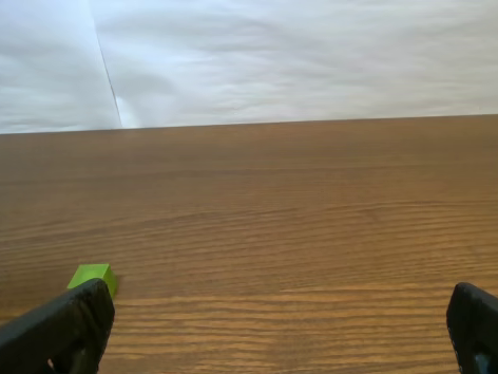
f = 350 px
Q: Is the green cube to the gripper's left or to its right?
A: Left
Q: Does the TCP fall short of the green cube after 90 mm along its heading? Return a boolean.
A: True
